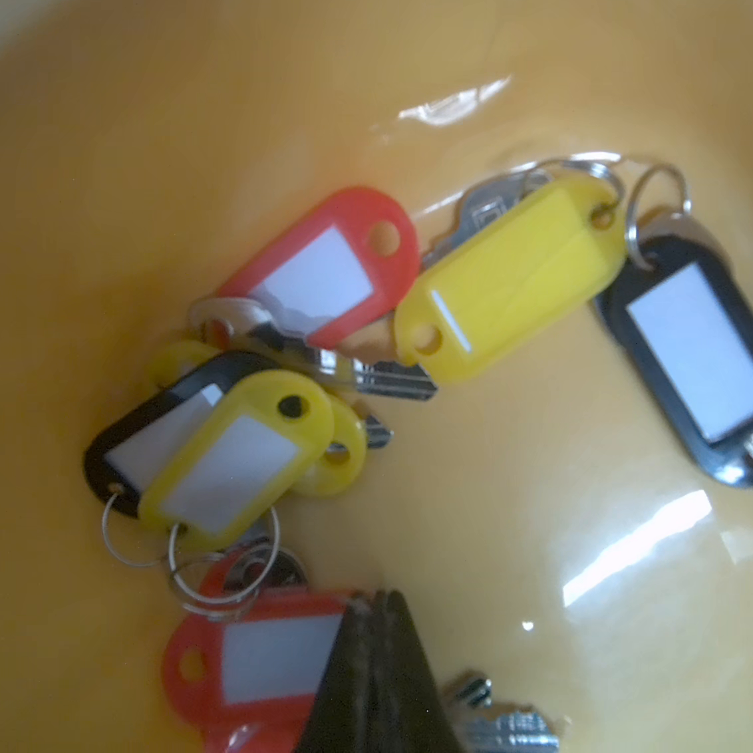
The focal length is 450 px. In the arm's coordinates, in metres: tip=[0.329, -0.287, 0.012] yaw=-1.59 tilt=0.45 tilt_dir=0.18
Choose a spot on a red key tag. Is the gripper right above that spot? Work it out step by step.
Red key tag: pixel (335, 272)
Where the gripper would land: (375, 598)
Gap right in the image ~ -0.006 m
Gap up in the image ~ 0.067 m
Image right, in the arm's axes = (cos(yaw), sin(yaw)) = (cos(-1.59), sin(-1.59)) = (-0.019, -1.000)
Image up, in the arm's axes = (-sin(yaw), cos(yaw)) = (1.000, -0.019)
Move = gap right * image right + gap up * image up = -0.006 * (-0.019, -1.000) + 0.067 * (1.000, -0.019) = (0.067, 0.005) m
New position = tip + move = (0.329, -0.287) + (0.067, 0.005) = (0.396, -0.282) m
Length of the move = sqrt(0.067**2 + 0.005**2) = 0.067 m
Lined up (within 0.02 m)? 0.067 >= 0.02, so no
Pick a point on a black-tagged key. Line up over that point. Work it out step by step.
Black-tagged key: pixel (686, 327)
Where the gripper would land: (375, 598)
Gap right in the image ~ 0.059 m
Gap up in the image ~ 0.056 m
Image right, in the arm's axes = (cos(yaw), sin(yaw)) = (cos(-1.59), sin(-1.59)) = (-0.019, -1.000)
Image up, in the arm's axes = (-sin(yaw), cos(yaw)) = (1.000, -0.019)
Move = gap right * image right + gap up * image up = 0.059 * (-0.019, -1.000) + 0.056 * (1.000, -0.019) = (0.055, -0.060) m
New position = tip + move = (0.329, -0.287) + (0.055, -0.060) = (0.384, -0.347) m
Length of the move = sqrt(0.055**2 + (-0.060)**2) = 0.081 m
Already lined up (within 0.02 m)? 0.081 >= 0.02, so no
